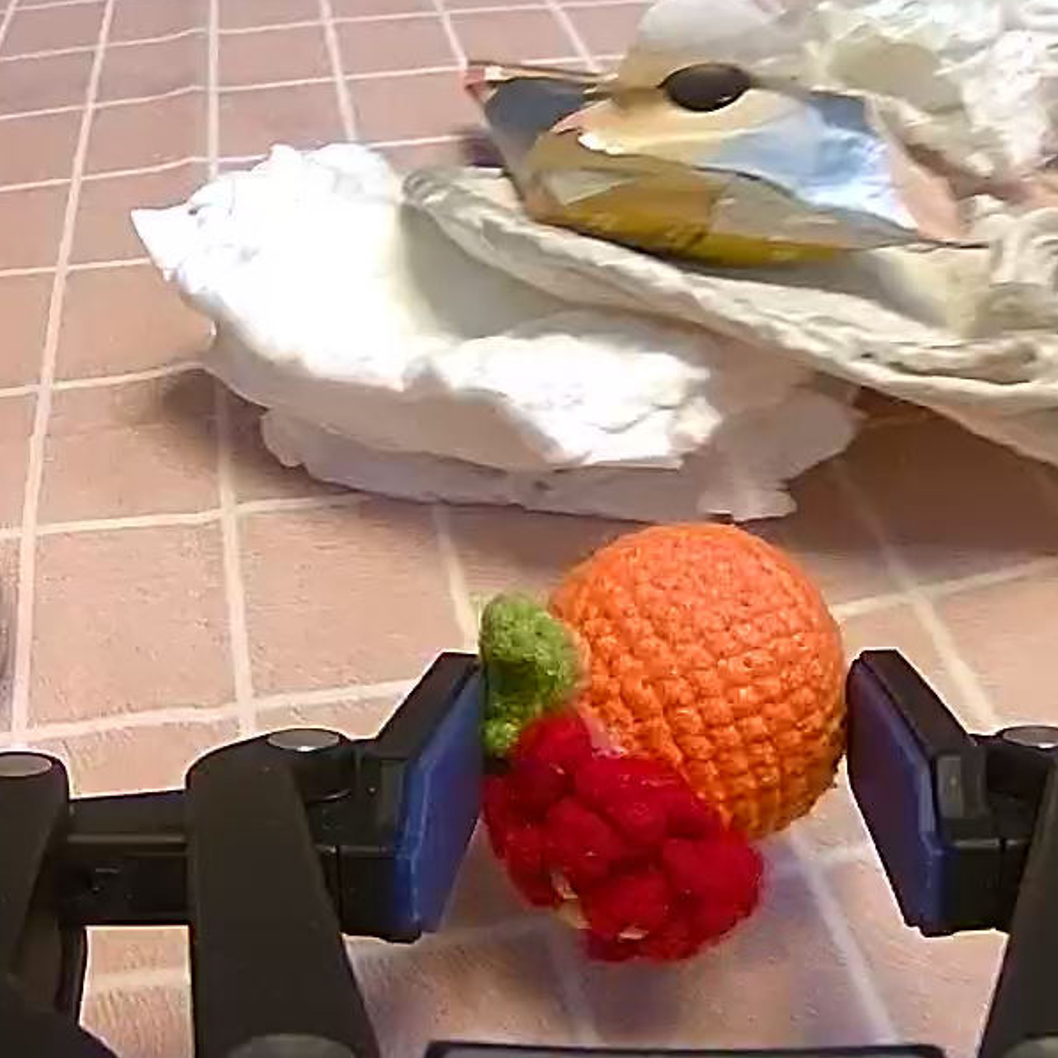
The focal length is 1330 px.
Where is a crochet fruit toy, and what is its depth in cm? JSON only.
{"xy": [661, 814], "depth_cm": 12.7}
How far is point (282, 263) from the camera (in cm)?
23.5
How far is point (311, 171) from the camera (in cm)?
25.1
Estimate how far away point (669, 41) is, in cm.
28.1
